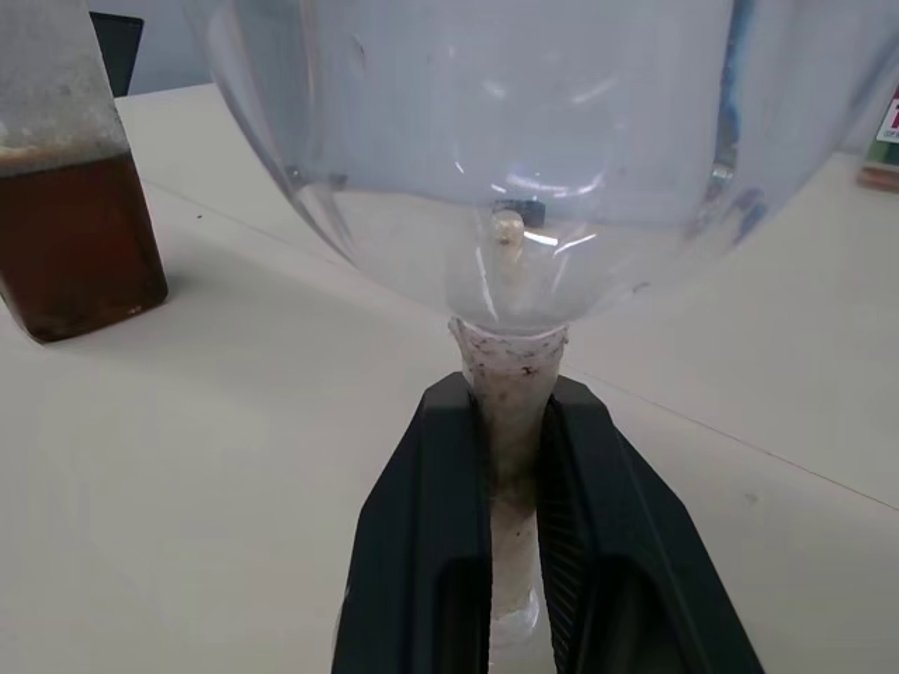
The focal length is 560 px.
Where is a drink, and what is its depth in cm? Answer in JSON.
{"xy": [63, 294], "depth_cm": 19.4}
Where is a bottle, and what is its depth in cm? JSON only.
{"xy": [110, 270], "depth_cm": 20.0}
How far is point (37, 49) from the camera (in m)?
0.166
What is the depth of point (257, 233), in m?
0.270
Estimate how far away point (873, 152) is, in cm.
38.4
